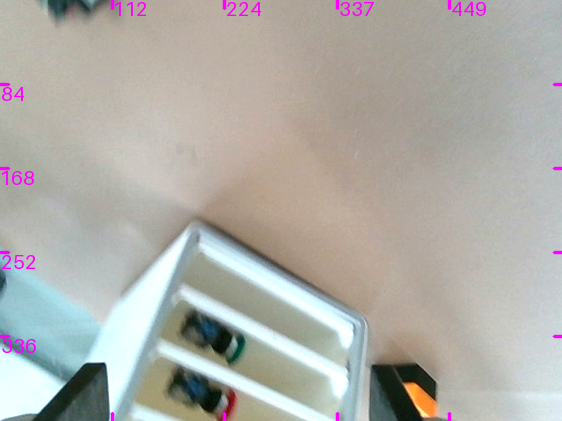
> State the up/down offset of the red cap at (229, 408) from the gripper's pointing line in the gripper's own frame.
7.3 inches down.
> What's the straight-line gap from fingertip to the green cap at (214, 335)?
14.9 inches.
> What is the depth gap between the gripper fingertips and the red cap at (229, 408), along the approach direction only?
13.1 inches.
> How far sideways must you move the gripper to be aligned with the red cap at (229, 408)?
1.3 inches left.
